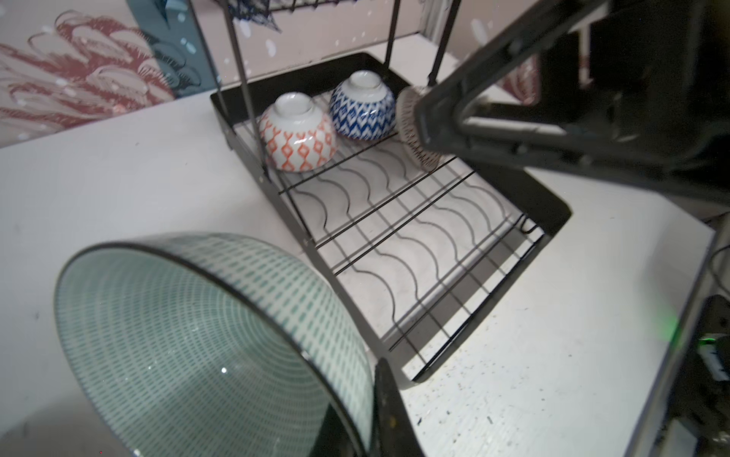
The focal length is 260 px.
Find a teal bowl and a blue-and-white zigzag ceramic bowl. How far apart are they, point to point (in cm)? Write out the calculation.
Teal bowl: at (211, 341), depth ≈ 11.0 cm
Blue-and-white zigzag ceramic bowl: at (363, 100), depth ≈ 37.2 cm
Offset in the image plane ≈ 22.4 cm
Depth offset = 37.2 - 11.0 = 26.2 cm
Distance = sqrt(offset in the image plane^2 + depth offset^2) = sqrt(22.4^2 + 26.2^2) = 34.5 cm
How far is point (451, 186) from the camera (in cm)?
38.0
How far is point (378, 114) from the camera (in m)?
0.381
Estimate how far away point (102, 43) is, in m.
0.376
